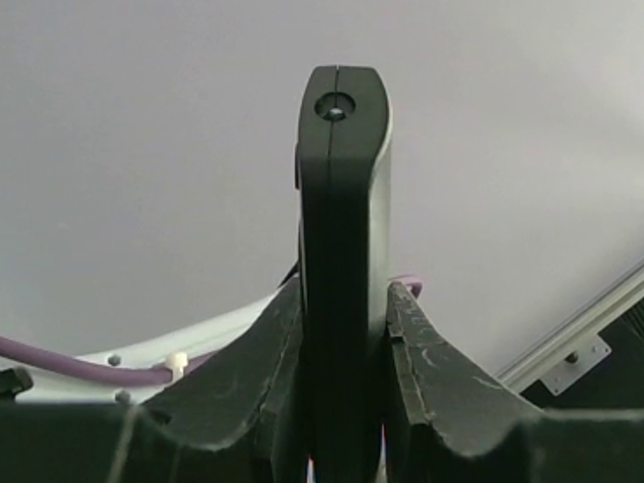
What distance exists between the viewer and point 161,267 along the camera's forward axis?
2.852ft

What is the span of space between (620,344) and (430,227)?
0.397m

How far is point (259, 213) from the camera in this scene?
0.870 m

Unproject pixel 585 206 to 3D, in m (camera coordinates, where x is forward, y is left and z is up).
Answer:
(0.910, -0.359, 0.048)

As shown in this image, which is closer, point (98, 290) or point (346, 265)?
point (346, 265)

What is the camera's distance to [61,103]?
32.27 inches

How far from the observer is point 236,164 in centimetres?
85.5

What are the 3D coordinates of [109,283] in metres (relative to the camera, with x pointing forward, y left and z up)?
(0.866, 0.265, -0.051)

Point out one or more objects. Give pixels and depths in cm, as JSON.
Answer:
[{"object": "remote", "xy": [344, 285], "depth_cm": 9.6}]

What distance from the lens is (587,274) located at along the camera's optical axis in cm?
93.0

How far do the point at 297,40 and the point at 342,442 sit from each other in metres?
0.774

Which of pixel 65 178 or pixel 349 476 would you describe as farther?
pixel 65 178

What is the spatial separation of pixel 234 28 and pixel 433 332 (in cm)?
77.4

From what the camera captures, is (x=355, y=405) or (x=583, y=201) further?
(x=583, y=201)

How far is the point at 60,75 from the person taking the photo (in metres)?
0.813

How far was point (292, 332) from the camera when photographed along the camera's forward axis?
0.361ft

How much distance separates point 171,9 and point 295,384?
0.791 metres

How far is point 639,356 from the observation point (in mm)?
1019
